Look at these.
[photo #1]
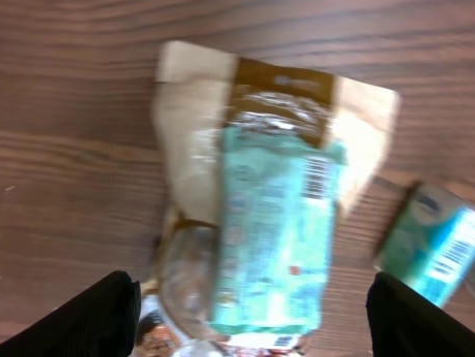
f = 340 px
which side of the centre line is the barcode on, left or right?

right

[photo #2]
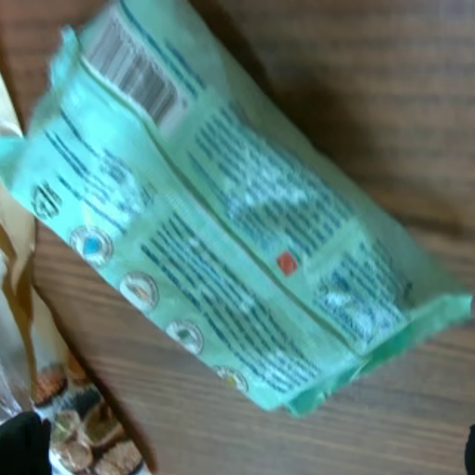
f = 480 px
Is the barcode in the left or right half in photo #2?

left

